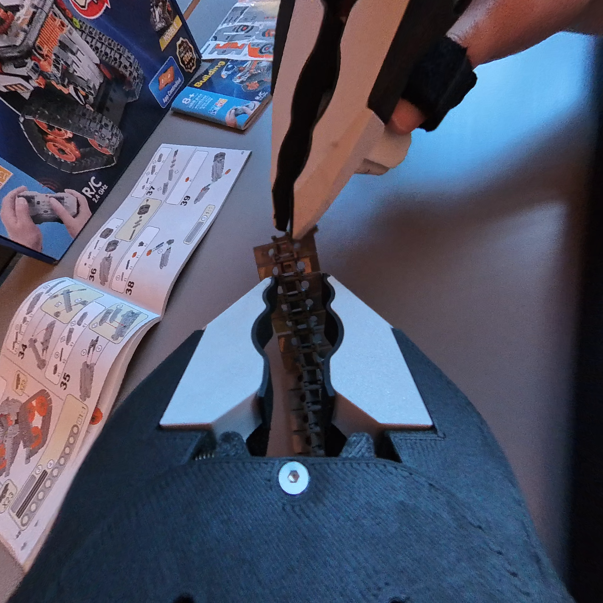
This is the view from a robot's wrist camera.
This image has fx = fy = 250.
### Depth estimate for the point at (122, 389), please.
~0.199 m

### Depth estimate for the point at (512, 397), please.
~0.139 m

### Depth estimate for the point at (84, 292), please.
~0.227 m

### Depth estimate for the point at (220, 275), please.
~0.214 m

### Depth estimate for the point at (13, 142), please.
~0.215 m

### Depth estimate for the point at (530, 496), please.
~0.124 m

